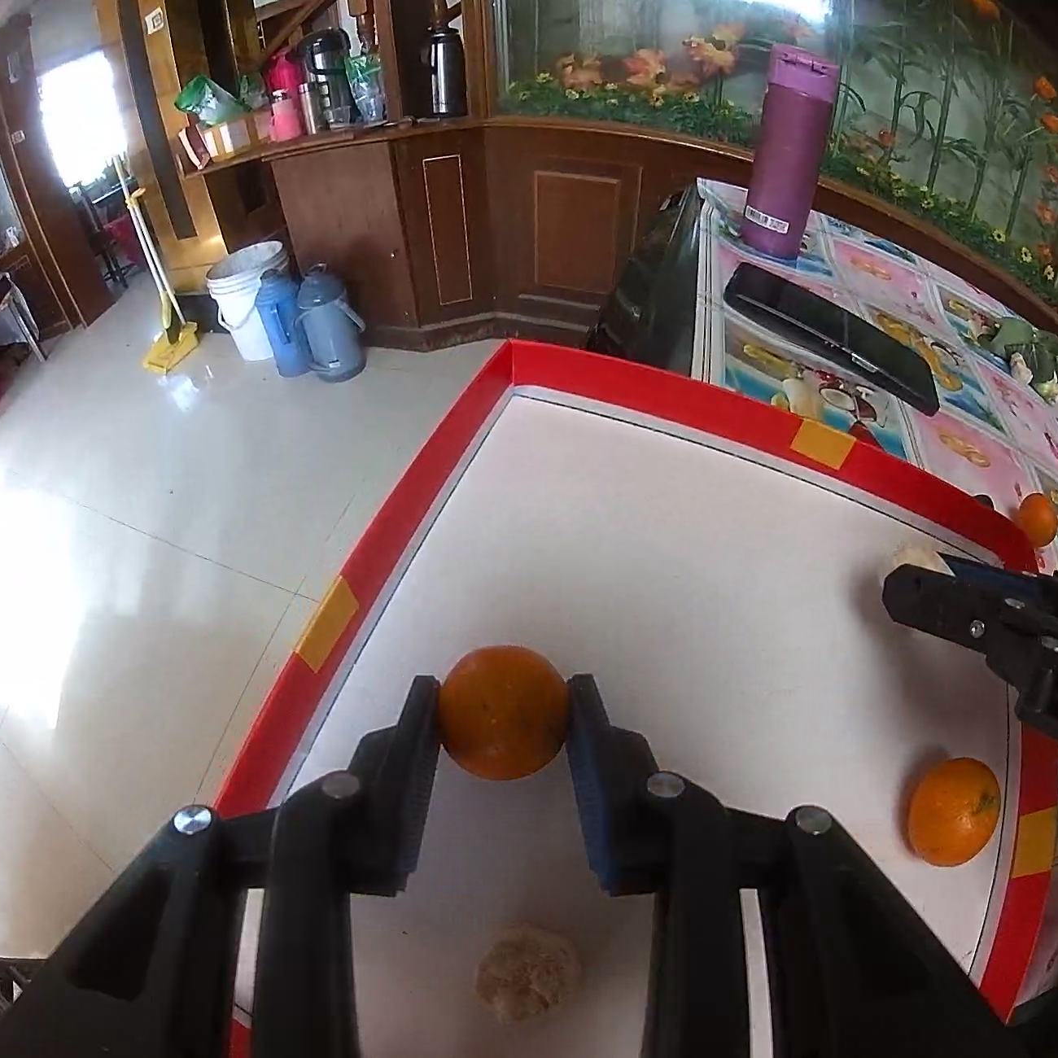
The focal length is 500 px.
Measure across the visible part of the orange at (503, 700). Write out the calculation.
Actual size ≈ 3.1 cm
Endpoints: (503, 645), (503, 780)
Size in pixels = 780 − 645 = 135 px
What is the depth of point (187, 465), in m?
1.303
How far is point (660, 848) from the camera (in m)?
0.067
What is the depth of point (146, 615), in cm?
103.4
